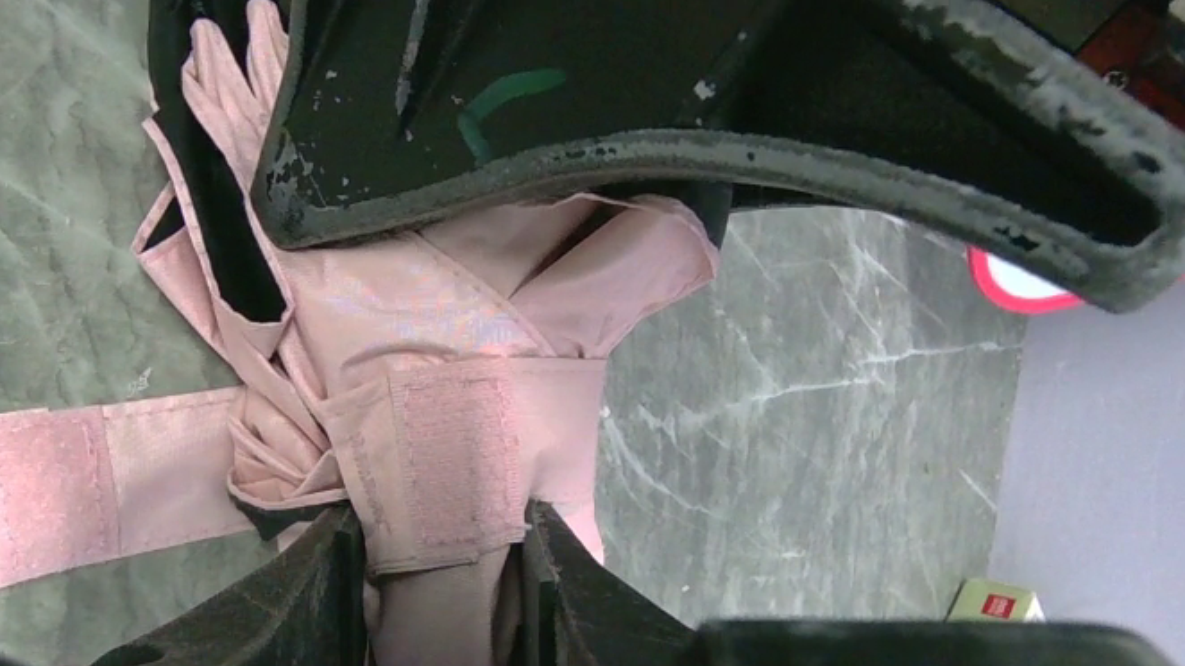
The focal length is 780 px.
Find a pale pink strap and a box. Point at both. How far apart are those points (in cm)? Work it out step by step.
Pale pink strap: pixel (31, 495), depth ≈ 13.4 cm
Box: pixel (988, 602), depth ≈ 39.8 cm
Difference across the image ≈ 35.1 cm
Depth difference = 39.8 - 13.4 = 26.4 cm
Straight-line distance = sqrt(difference across the image^2 + depth difference^2) = sqrt(35.1^2 + 26.4^2) = 43.9 cm
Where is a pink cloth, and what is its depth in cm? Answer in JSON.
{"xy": [416, 405], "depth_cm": 11.8}
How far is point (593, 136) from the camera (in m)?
0.086
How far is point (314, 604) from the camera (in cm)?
9.9
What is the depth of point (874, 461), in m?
0.333
